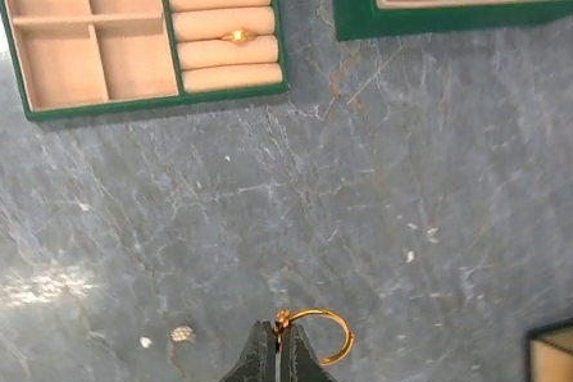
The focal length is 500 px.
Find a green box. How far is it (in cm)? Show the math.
Pixel: (110, 35)
Opposite edges: (8, 40), (278, 13)
Apparent size = sqrt((278 - 8)^2 + (40 - 13)^2) = 271 px
Physical size: about 15.4 cm
Depth = focal length * physical size / apparent size = 500 * 15.4 / 271 = 28.4 cm
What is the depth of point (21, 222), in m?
0.308
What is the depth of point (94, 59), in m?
0.294
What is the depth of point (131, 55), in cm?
30.2
